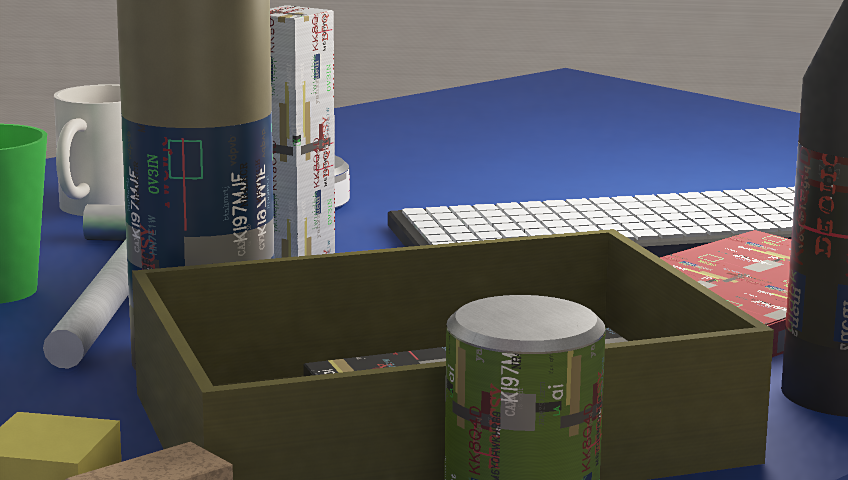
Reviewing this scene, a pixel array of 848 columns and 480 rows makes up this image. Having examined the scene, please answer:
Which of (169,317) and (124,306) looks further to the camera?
(124,306)

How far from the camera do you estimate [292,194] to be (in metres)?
1.178

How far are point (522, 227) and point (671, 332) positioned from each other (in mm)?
310

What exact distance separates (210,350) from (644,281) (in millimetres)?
259

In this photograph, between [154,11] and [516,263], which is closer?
[154,11]

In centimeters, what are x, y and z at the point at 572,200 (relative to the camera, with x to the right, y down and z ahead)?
(11.7, -3.1, 138.0)

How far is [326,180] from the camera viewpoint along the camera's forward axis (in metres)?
1.203

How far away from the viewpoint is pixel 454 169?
1544 millimetres

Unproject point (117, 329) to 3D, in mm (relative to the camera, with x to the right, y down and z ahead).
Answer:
(-197, 58, 1127)

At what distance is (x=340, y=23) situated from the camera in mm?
4016

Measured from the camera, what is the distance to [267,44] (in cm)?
101.3

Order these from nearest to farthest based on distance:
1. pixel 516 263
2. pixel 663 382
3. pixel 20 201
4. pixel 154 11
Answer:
1. pixel 663 382
2. pixel 154 11
3. pixel 516 263
4. pixel 20 201

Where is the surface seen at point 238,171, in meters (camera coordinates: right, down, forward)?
(-0.107, -0.039, 1.007)

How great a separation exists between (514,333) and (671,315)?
236 millimetres

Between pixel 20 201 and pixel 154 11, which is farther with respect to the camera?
pixel 20 201

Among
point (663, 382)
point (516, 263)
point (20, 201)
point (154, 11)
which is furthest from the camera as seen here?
point (20, 201)

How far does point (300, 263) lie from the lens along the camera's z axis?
1.022 metres

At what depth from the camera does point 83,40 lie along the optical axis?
4.099 metres

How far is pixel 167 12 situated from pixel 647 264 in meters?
0.314

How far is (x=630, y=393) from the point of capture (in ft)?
2.920

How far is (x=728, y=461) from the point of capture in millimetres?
920

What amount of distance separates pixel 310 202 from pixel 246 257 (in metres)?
0.172

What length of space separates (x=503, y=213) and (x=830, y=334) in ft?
1.316
